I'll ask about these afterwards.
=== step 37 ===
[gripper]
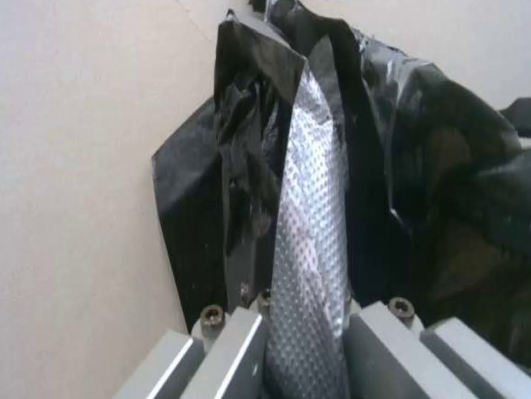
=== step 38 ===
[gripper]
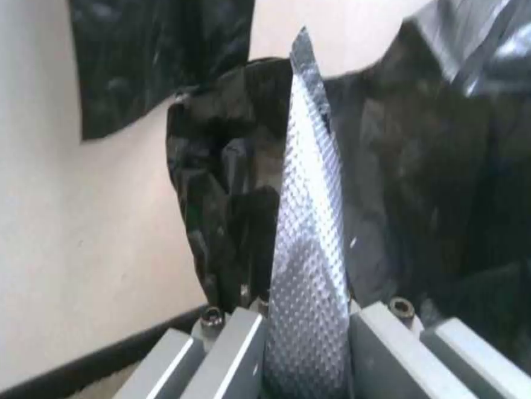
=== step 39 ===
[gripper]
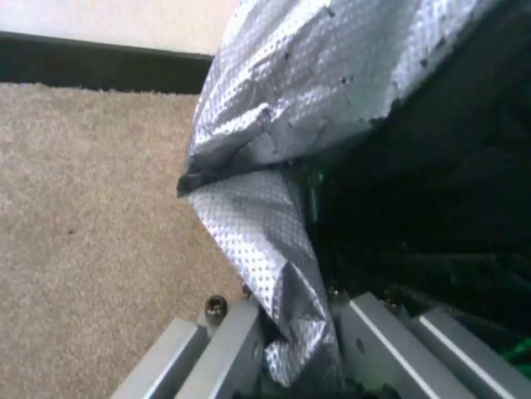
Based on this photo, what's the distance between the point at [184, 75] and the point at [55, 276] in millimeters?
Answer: 283 mm
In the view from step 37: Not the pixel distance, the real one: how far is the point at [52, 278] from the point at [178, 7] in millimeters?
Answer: 176 mm
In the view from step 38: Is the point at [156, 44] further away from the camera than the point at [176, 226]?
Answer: no
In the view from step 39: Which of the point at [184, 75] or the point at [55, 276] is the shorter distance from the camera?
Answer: the point at [55, 276]
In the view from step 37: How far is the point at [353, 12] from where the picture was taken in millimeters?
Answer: 272 mm
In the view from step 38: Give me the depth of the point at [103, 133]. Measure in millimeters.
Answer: 372 mm
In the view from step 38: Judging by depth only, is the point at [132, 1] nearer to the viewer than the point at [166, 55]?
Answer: yes
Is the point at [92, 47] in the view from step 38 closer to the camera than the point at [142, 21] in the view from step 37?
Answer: no
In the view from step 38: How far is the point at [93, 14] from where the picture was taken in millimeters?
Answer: 296 mm
